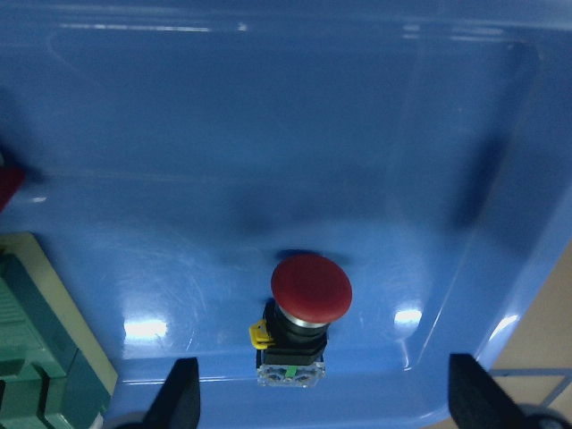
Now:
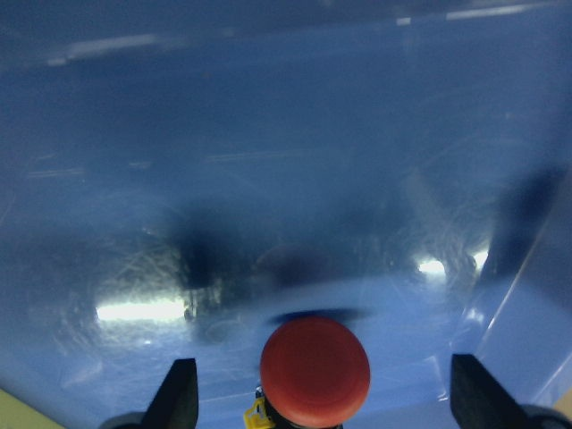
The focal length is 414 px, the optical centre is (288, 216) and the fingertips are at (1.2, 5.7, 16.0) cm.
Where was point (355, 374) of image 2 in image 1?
[342, 292]
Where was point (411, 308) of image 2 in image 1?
[387, 263]
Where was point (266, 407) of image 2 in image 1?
[267, 325]
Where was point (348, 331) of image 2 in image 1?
[339, 267]
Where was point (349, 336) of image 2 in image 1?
[339, 270]
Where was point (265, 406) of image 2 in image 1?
[267, 325]
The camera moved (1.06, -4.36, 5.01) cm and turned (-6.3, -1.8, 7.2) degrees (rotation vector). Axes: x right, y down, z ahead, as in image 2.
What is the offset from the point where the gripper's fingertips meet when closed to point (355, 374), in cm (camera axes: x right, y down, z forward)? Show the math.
Match in image 1: (342, 292)
Lens distortion: small
With the camera's turn undone = (342, 292) rotated by (6.3, 1.8, -7.2) degrees = (361, 238)
Disparity in y = 238 − 374 = -136 px
Pixels from centre = 238 − 216 = 22 px
Depth = (focal length × move down − pixels from centre × move ahead) / disparity = (414 × (-4.36) − 22 × 5.01) / (-136) = (-1805.04 − 110.22) / (-136) = -1915.26 / (-136) = 14.1 cm
Right of the camera = (x − centre x) × depth / focal length = (355 − 288) × 14.1 / 414 = 2.3 cm
Down from the camera = (y − centre y) × depth / focal length = (374 − 216) × 14.1 / 414 = 5.4 cm
From the fingertips = (right, down, depth) − fingertips = (2.3, 5.4, 14.1) − (1.2, 5.7, 16.0) = (1.1, -0.3, -1.9) cm
Between the fingers? yes
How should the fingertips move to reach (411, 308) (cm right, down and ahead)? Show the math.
Match in image 1: (387, 263)
Lens distortion: small
With the camera's turn undone = (387, 263) rotated by (6.3, 1.8, -7.2) degrees = (403, 204)
Disparity in y = 204 − 308 = -104 px
Pixels from centre = 204 − 216 = -12 px
Depth = (focal length × move down − pixels from centre × move ahead) / disparity = (414 × (-4.36) − (-12) × 5.01) / (-104) = (-1805.04 − (-60.12)) / (-104) = -1744.92 / (-104) = 16.8 cm
Right of the camera = (x − centre x) × depth / focal length = (411 − 288) × 16.8 / 414 = 5.0 cm
Down from the camera = (y − centre y) × depth / focal length = (308 − 216) × 16.8 / 414 = 3.7 cm
From the fingertips = (right, down, depth) − fingertips = (5.0, 3.7, 16.8) − (1.2, 5.7, 16.0) = (3.8, -2.0, 0.8) cm
Between the fingers? no
